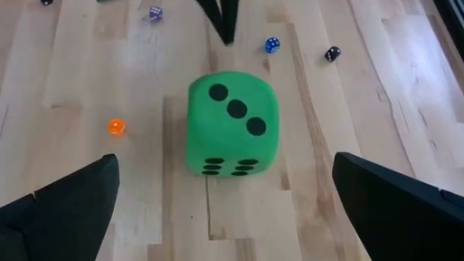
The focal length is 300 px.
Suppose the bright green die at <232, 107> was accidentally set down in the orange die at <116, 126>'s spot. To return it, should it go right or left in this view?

right

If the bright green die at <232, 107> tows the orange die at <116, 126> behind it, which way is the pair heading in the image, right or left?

right

